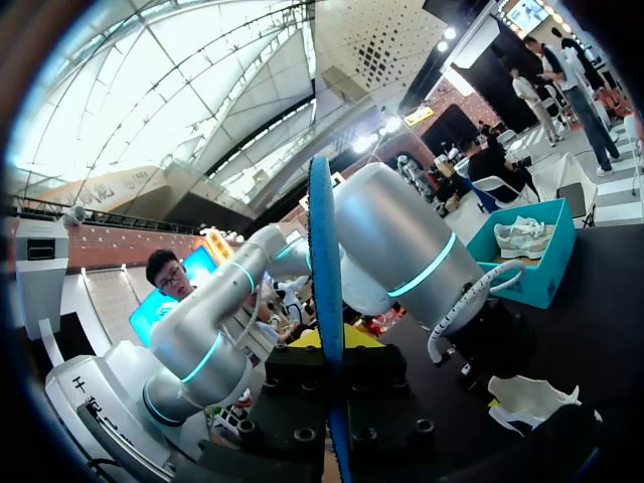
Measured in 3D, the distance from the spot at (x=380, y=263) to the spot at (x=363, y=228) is 3.5 centimetres.
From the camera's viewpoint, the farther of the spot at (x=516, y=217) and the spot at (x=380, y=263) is the spot at (x=516, y=217).
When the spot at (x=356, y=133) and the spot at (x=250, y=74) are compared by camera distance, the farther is the spot at (x=356, y=133).
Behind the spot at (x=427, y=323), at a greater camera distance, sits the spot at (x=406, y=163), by 431.7 centimetres.
